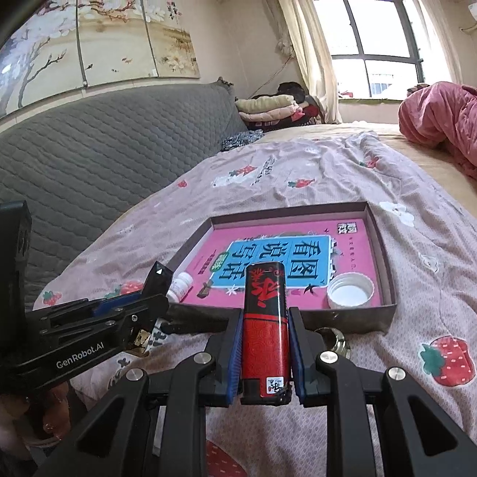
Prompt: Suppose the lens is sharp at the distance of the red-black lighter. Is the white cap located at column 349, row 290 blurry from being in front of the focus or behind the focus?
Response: behind the focus

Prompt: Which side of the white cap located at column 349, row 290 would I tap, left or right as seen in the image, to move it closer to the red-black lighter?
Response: right

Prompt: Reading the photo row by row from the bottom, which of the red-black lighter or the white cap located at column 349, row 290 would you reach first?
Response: the red-black lighter

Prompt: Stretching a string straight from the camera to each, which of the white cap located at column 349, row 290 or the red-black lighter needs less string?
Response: the red-black lighter

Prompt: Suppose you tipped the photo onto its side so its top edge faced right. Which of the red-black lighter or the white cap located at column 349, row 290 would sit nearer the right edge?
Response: the white cap

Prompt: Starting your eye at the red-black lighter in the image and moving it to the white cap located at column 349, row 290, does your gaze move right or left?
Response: right

